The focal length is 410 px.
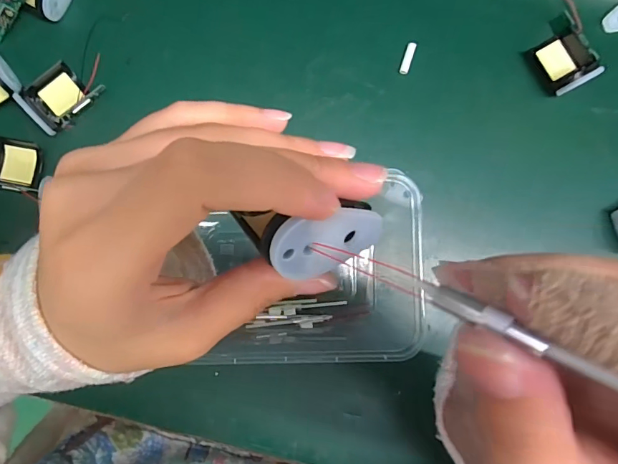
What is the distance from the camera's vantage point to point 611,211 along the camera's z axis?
12.84 inches

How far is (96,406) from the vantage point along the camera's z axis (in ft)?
0.922

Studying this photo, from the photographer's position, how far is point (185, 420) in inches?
11.31

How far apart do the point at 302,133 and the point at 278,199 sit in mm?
231

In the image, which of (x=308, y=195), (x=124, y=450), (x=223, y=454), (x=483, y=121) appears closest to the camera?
(x=308, y=195)

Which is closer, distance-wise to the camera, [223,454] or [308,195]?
[308,195]

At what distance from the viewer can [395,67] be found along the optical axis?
317 millimetres

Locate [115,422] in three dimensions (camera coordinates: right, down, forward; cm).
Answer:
(-14.4, 14.1, 29.0)

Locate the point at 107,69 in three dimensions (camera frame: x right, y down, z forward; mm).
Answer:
(-153, -123, 297)

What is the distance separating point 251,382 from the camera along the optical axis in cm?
29.3

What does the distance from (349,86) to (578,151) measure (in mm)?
179

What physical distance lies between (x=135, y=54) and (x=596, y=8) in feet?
1.139

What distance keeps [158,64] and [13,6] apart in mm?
107

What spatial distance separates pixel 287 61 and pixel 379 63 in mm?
68

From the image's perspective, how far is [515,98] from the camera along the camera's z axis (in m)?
0.326

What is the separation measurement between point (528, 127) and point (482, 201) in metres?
0.067

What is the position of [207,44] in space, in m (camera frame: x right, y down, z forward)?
(-0.079, -0.143, 0.309)

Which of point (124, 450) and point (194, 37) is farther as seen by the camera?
point (194, 37)

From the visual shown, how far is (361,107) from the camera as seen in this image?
314 mm

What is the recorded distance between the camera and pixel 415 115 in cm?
31.9

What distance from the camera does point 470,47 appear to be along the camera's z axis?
0.323 meters

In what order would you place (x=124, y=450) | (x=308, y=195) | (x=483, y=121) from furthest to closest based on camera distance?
(x=483, y=121) → (x=124, y=450) → (x=308, y=195)
